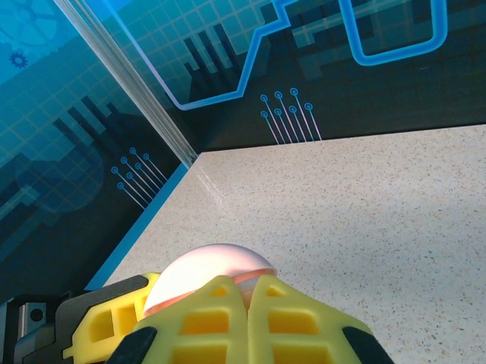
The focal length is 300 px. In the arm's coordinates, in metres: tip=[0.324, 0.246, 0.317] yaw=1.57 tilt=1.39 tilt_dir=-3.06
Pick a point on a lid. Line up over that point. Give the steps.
Lid: pixel (209, 271)
Where the gripper would land: below the picture
Offset right in the picture ≈ -0.013 m
Offset up in the picture ≈ 0.010 m
Picture right, in the arm's axes = (cos(yaw), sin(yaw)) = (cos(1.57), sin(1.57)) = (0.001, 1.000)
Picture up, in the arm's axes = (-sin(yaw), cos(yaw)) = (-1.000, 0.001)
Move = offset right × picture right + offset up × picture up = -0.013 × (0.001, 1.000) + 0.010 × (-1.000, 0.001) = (-0.010, -0.013) m
Goal = tip + move = (0.324, 0.246) + (-0.010, -0.013) = (0.314, 0.233) m
Distance to move = √((-0.010)² + (-0.013)²) = 0.016 m
Lined up before moving (within 0.02 m)? 0.016 < 0.02, so yes
